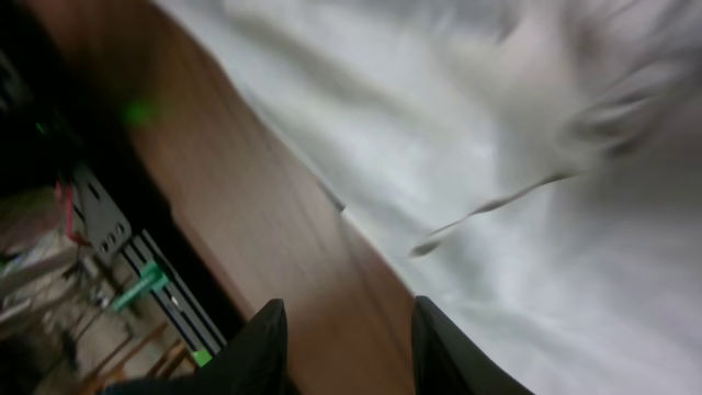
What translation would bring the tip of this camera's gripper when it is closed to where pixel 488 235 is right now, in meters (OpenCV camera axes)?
(0.069, -0.016, 0.079)

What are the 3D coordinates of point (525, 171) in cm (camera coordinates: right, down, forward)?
(8.0, -1.1, 16.0)

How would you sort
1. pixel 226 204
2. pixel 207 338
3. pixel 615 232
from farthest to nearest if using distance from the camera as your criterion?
pixel 207 338
pixel 226 204
pixel 615 232

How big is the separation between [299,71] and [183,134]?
10.6 centimetres

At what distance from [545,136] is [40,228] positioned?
37.0 cm

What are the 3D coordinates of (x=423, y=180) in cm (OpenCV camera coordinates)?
(3.7, -0.8, 17.5)

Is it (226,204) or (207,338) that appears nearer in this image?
(226,204)

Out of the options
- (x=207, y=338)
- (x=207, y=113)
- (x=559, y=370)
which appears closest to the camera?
(x=559, y=370)

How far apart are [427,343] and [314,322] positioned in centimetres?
19.2

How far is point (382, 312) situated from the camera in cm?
22.5

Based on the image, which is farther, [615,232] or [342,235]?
[342,235]

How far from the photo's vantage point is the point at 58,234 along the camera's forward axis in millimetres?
299

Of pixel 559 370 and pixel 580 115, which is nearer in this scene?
pixel 580 115

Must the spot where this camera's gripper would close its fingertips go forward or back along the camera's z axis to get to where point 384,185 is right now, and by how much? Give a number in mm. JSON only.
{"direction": "forward", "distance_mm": 89}

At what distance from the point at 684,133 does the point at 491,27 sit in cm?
8.2

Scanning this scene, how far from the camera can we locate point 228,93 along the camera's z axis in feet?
0.708

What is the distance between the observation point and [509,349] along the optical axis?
0.614ft

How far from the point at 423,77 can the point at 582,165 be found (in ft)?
0.256

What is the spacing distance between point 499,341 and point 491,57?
0.470 ft

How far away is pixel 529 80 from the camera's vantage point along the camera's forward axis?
147 millimetres

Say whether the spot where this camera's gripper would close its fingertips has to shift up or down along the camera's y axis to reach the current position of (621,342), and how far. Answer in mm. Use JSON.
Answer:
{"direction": "down", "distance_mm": 31}

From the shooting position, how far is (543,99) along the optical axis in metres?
0.147

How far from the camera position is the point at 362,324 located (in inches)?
9.27

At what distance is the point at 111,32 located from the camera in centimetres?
23.9

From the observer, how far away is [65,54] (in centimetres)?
26.8

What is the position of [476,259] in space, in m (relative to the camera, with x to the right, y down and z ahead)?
(0.065, 0.032, 0.180)

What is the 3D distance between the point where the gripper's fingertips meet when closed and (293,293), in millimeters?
167
